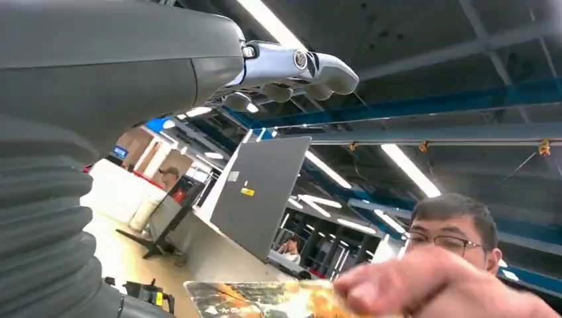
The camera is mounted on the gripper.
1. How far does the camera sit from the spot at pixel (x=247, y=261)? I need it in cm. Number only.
78.2
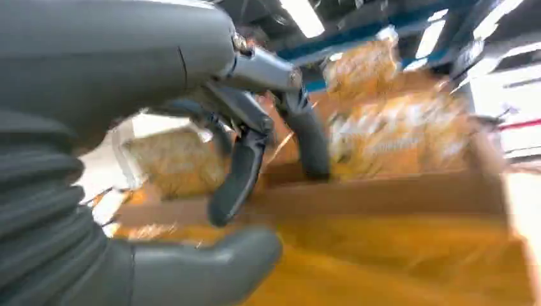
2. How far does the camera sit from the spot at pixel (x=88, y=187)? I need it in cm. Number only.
83.4
